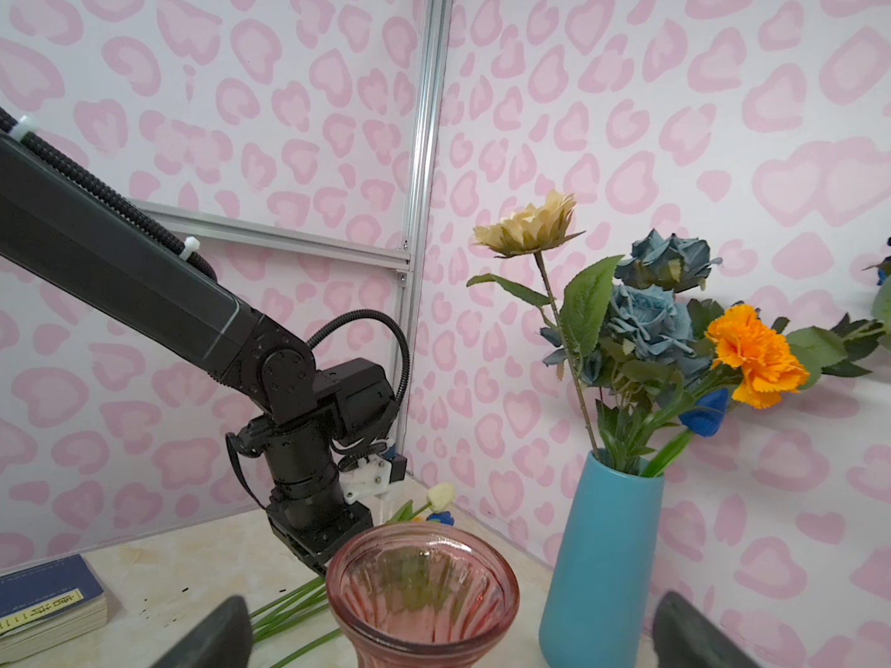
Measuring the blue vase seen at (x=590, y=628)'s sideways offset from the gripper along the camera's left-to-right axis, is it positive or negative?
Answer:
Positive.
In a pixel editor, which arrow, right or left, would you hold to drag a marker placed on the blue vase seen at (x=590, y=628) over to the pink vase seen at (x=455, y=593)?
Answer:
Left.
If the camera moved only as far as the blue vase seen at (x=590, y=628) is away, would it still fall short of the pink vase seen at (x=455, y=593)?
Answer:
No.
